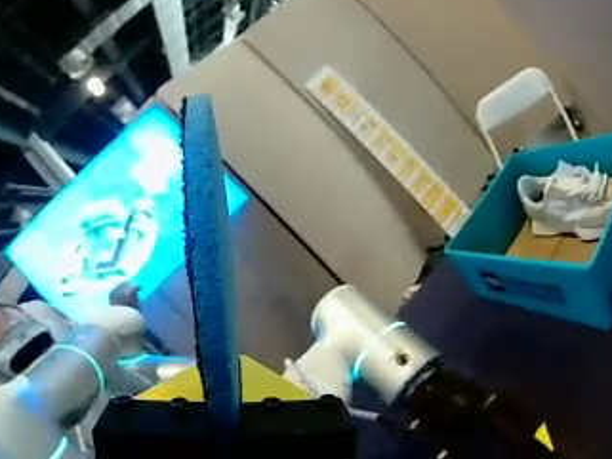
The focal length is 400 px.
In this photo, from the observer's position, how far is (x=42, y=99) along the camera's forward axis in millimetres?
5690

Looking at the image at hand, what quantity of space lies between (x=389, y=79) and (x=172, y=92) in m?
1.34

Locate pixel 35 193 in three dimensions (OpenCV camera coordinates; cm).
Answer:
(-500.7, -65.0, 624.6)

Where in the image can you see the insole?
(203, 296)

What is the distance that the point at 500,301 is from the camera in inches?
29.05

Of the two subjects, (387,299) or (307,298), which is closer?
(307,298)

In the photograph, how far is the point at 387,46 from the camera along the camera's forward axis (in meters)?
2.39

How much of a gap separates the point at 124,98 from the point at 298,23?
21.305 ft

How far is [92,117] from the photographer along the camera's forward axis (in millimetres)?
7086

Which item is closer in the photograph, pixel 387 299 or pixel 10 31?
pixel 387 299

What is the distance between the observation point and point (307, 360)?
19.89 inches

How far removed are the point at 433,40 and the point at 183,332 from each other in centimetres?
229.9

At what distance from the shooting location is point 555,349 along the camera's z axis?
0.54 meters

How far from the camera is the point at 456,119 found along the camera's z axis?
2505mm

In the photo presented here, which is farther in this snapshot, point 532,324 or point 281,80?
point 281,80

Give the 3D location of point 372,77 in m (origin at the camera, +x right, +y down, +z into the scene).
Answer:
(0.441, -0.929, 2.349)

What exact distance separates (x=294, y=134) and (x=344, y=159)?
0.33 m

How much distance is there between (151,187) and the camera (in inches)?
68.01
